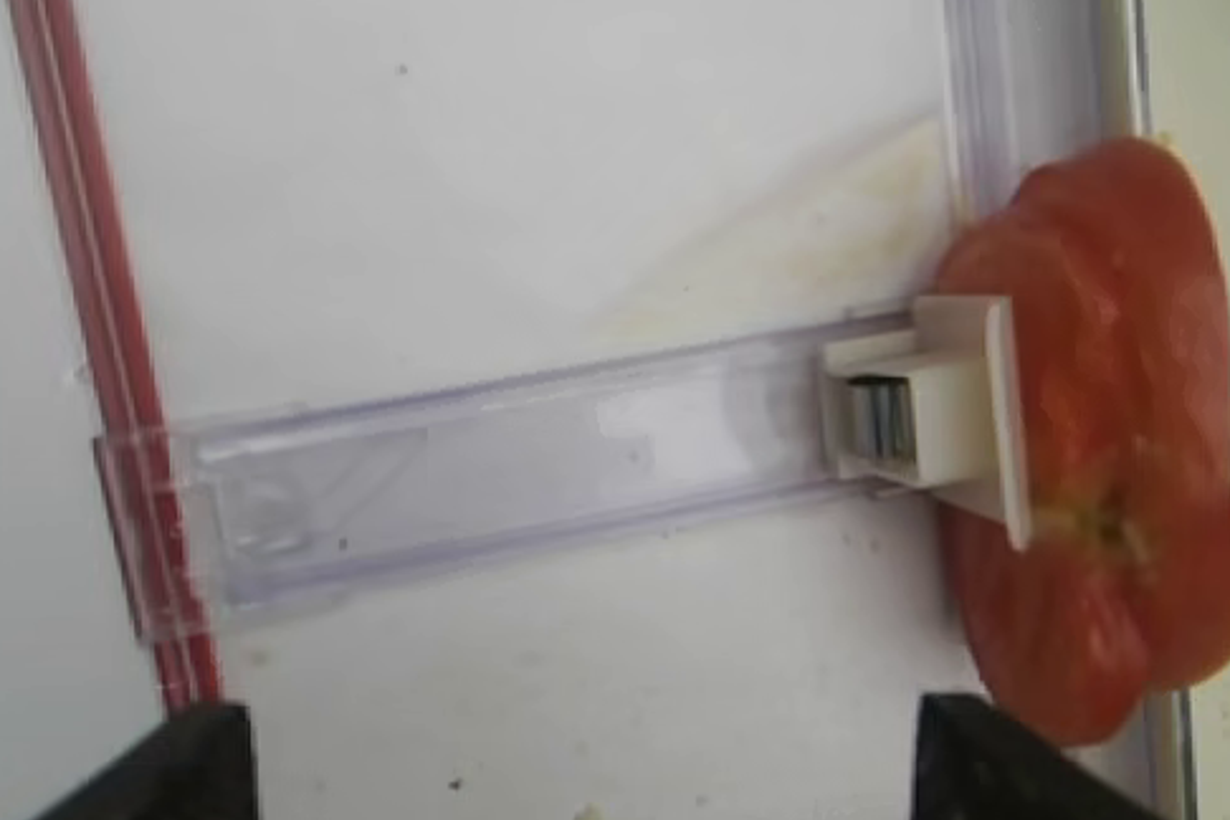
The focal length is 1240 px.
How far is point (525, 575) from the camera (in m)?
0.24
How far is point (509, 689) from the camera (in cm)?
24.4
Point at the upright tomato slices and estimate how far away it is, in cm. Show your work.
Pixel: (1107, 446)
Edges: (1028, 172), (1144, 696)
Apparent size = sqrt((1144 - 1028)^2 + (696 - 172)^2) = 537 px
Physical size ≈ 8.8 cm
Distance from the camera = focal length * physical size / apparent size = 1240 * 8.8 / 537 = 20.3 cm
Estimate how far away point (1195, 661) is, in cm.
19.6
